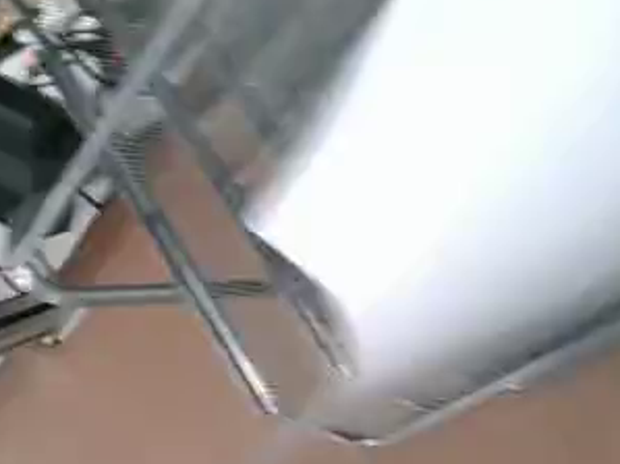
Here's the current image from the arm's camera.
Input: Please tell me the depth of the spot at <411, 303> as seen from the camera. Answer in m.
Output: approx. 0.356 meters
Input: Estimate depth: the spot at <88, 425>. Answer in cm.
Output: approx. 83.6 centimeters
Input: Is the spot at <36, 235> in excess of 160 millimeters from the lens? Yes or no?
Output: yes
